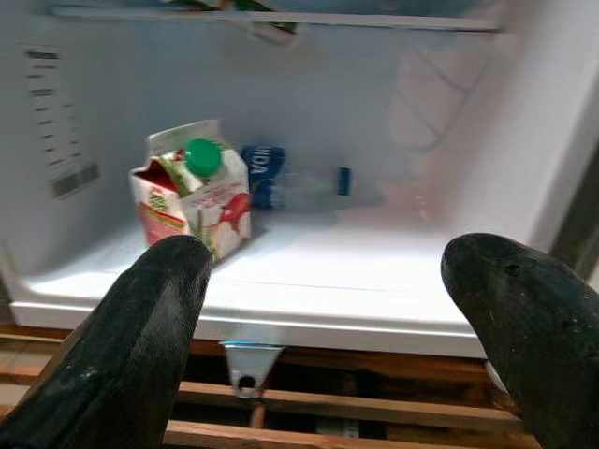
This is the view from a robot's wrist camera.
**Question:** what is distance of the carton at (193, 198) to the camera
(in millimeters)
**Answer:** Maybe 282 millimeters.

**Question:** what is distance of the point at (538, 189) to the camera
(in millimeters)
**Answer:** Maybe 231 millimeters.

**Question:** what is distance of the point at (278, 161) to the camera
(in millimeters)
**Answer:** Maybe 385 millimeters.

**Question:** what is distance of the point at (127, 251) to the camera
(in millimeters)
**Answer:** Maybe 328 millimeters.

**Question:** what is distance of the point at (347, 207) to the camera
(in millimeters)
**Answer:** Maybe 418 millimeters.

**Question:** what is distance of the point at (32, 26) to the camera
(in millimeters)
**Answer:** Maybe 278 millimeters.

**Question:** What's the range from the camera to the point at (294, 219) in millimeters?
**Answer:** Somewhere near 394 millimeters.

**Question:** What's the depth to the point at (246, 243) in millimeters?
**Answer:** It's 350 millimeters away.

